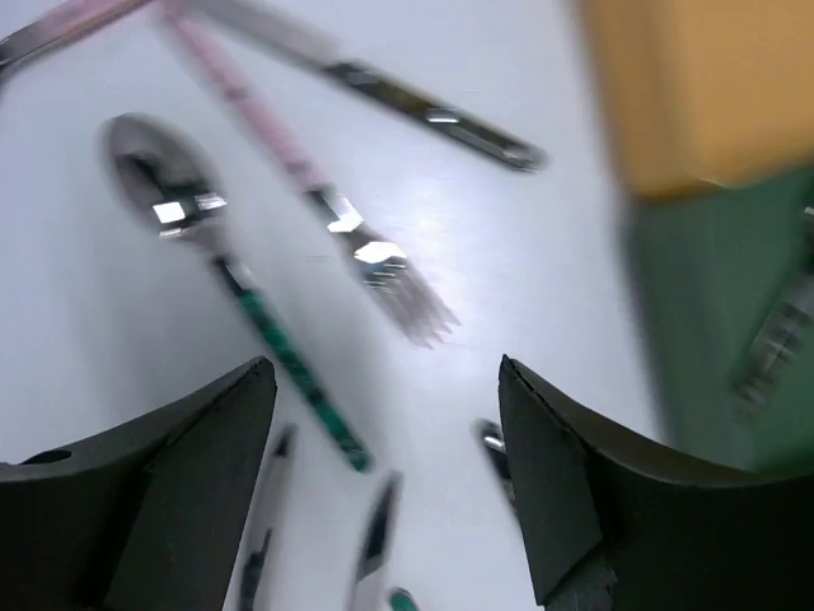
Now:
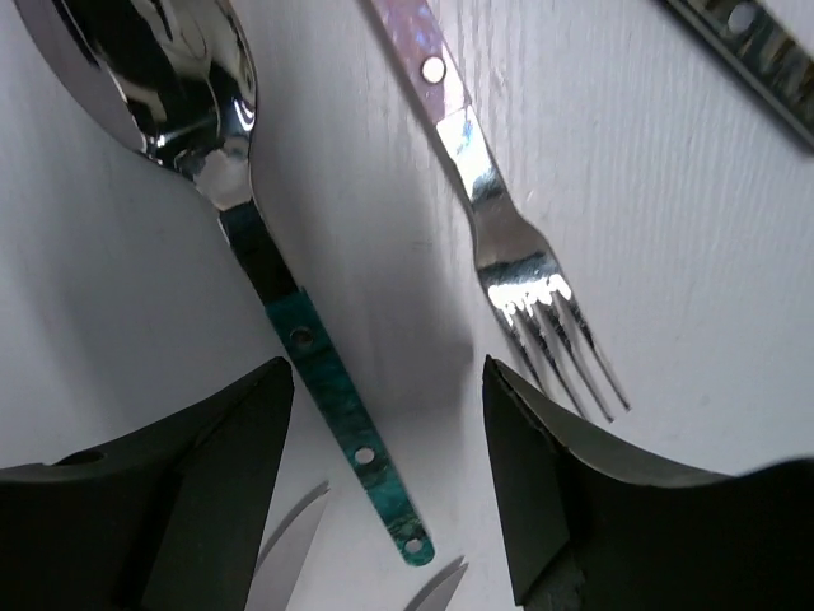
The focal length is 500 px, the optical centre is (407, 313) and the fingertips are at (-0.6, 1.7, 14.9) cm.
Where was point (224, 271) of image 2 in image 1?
[215, 289]
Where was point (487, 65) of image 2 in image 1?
[328, 159]
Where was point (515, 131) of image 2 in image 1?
[352, 189]
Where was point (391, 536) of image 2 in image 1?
[340, 448]
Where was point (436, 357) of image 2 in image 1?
[345, 328]
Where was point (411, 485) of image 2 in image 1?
[348, 412]
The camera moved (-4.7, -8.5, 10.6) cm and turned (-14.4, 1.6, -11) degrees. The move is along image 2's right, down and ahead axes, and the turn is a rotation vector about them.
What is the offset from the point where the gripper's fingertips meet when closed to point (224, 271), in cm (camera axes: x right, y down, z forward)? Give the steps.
In image 1: (215, 289)
Lens distortion: small
Without the rotation = (215, 289) rotated by (14.4, -1.6, 11) degrees = (209, 117)
Shift in y = 117 - 271 = -154 px
Pixels from centre = 117 - 313 = -196 px
Depth = (focal length * move down - pixels from centre * move ahead) / shift = (500 * (-8.5) - (-196) * 10.6) / (-154) = (-4250 - (-2077.6)) / (-154) = -2172.4 / (-154) = 14.1 cm
Right of the camera = (x - centre x) * depth / focal length = (224 - 407) * 14.1 / 500 = -5.2 cm
Down from the camera = (y - centre y) * depth / focal length = (271 - 313) * 14.1 / 500 = -1.2 cm
From the fingertips = (right, down, depth) - fingertips = (-5.2, -1.2, 14.1) - (-0.6, 1.7, 14.9) = (-4.6, -2.9, -0.8) cm
Between the fingers? no
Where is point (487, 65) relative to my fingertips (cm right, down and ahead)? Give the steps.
In image 1: (328, 159)
Lens distortion: small
Without the rotation = (328, 159) rotated by (14.4, -1.6, 11) degrees = (351, -10)
Shift in x = 351 - 487 = -136 px
Pixels from centre = 351 - 407 = -56 px
Depth = (focal length * move right - pixels from centre * move ahead) / shift = (500 * (-4.7) - (-56) * 10.6) / (-136) = (-2350 - (-593.6)) / (-136) = -1756.4 / (-136) = 12.9 cm
Right of the camera = (x - centre x) * depth / focal length = (487 - 407) * 12.9 / 500 = 2.1 cm
Down from the camera = (y - centre y) * depth / focal length = (65 - 313) * 12.9 / 500 = -6.4 cm
From the fingertips = (right, down, depth) - fingertips = (2.1, -6.4, 12.9) - (-0.6, 1.7, 14.9) = (2.7, -8.1, -2.0) cm
Between the fingers? no
